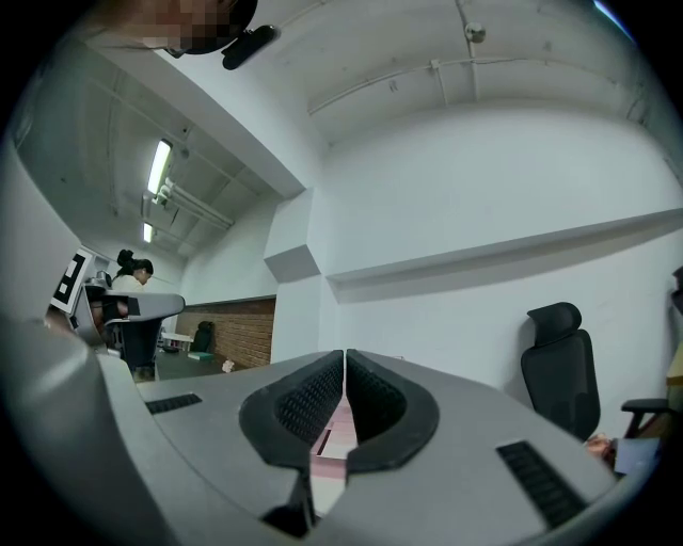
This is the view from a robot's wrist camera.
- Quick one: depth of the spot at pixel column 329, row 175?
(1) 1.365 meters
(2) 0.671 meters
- (1) 1.365 meters
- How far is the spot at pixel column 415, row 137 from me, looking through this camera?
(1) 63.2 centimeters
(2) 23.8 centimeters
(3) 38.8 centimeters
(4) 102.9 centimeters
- (4) 102.9 centimeters
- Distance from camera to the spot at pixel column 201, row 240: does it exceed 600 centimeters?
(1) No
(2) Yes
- (1) No
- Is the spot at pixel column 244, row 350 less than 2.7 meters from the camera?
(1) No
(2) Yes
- (2) Yes
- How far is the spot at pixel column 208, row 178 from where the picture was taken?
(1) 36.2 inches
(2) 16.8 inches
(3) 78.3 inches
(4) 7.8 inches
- (3) 78.3 inches
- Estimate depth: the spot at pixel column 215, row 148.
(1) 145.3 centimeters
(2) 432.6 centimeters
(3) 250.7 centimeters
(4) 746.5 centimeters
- (1) 145.3 centimeters
